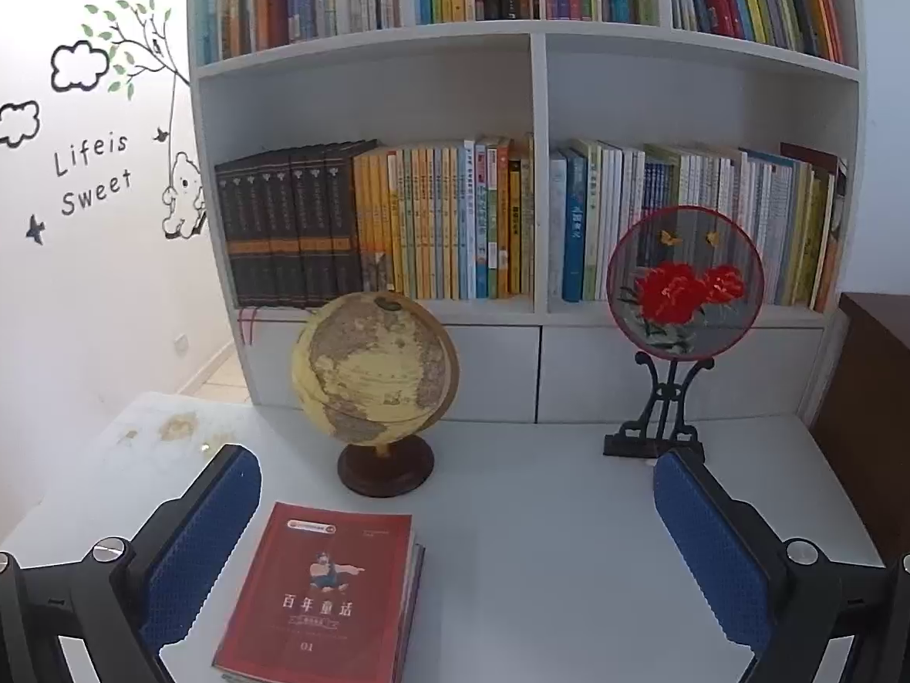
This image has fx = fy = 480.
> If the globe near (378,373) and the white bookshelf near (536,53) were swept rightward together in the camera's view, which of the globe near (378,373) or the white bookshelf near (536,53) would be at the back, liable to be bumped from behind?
the globe
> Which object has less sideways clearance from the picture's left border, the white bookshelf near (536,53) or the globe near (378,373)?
the globe
